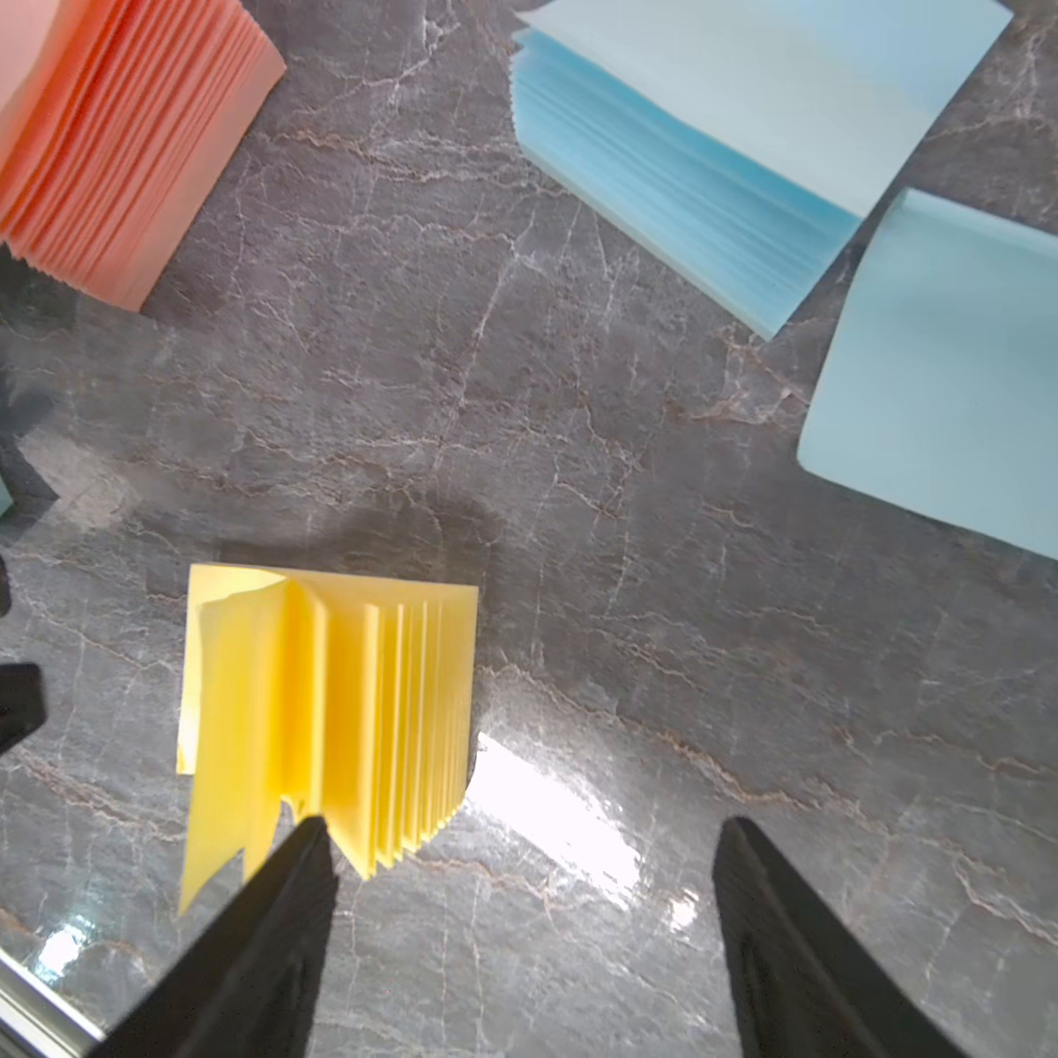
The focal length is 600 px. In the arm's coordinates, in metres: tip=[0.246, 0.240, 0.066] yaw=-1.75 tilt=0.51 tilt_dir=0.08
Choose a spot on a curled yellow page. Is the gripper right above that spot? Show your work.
Curled yellow page: at (331, 663)
Going straight down, the gripper lands at: (555, 728)
Gap right in the image ≈ -0.042 m
Gap up in the image ≈ 0.023 m
Image right, in the arm's axes = (cos(yaw), sin(yaw)) = (cos(-1.75), sin(-1.75)) = (-0.178, -0.984)
Image up, in the arm's axes = (-sin(yaw), cos(yaw)) = (0.984, -0.178)
Move = gap right * image right + gap up * image up = -0.042 * (-0.178, -0.984) + 0.023 * (0.984, -0.178) = (0.030, 0.037) m
Goal = tip + move = (0.246, 0.240) + (0.030, 0.037) = (0.276, 0.277) m
Length of the move = sqrt(0.030^2 + 0.037^2) = 0.048 m
Lined up (within 0.02 m)? 0.048 >= 0.02, so no
